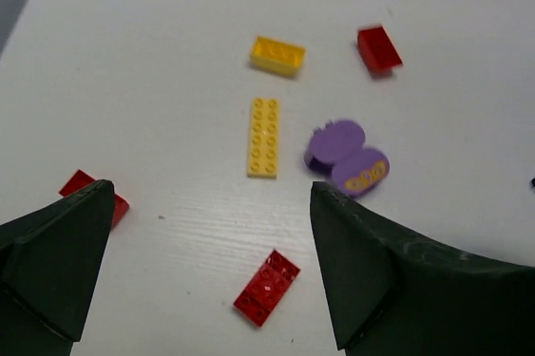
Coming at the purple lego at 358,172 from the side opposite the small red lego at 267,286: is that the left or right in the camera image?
Right
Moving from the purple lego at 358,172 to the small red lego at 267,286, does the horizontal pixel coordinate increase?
No
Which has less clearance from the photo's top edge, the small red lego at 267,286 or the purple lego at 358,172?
The purple lego
